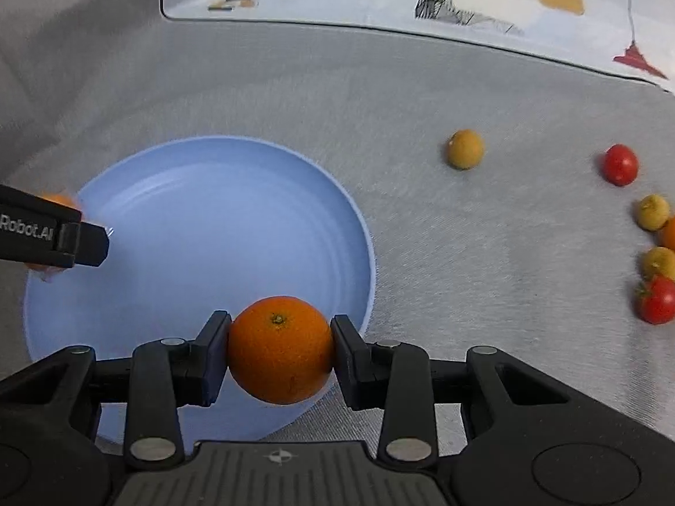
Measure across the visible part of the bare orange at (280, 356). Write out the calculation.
True size ≈ 3.3 cm
Opposite edges: (280, 296), (280, 405)
Size in pixels = 405 − 296 = 109 px
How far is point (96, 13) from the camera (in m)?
0.34
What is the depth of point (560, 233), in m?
0.24
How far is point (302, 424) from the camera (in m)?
0.19
